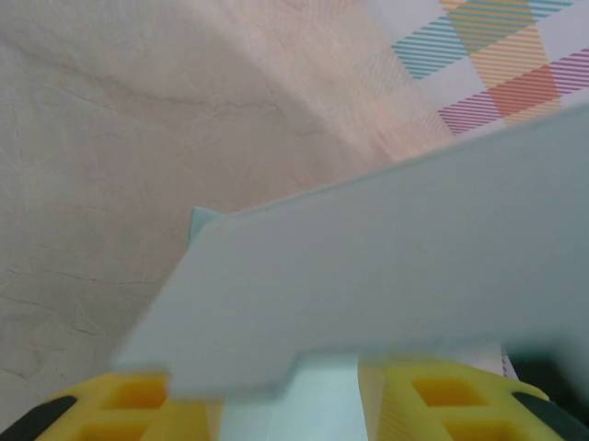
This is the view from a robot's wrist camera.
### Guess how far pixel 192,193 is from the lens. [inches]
8.6

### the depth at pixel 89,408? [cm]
6.0

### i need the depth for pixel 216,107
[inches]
9.7

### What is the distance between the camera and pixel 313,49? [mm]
362

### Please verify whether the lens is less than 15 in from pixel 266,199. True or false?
true

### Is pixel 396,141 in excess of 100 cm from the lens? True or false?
false

